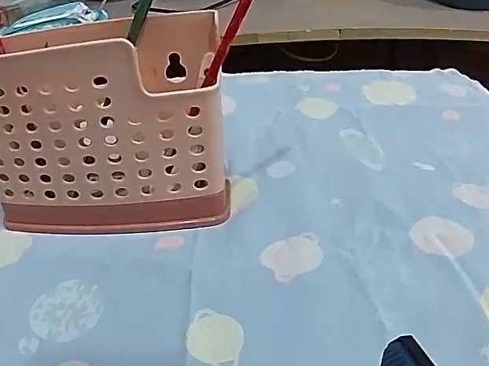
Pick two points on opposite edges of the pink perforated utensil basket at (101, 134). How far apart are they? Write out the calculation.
Physical size ≈ 15.9 cm
Edges: (84, 24), (101, 232)
Size in pixels = √((101 − 84)² + (232 − 24)²) = 209 px
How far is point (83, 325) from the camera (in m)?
0.30
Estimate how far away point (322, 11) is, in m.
0.69
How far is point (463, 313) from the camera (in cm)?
25.7
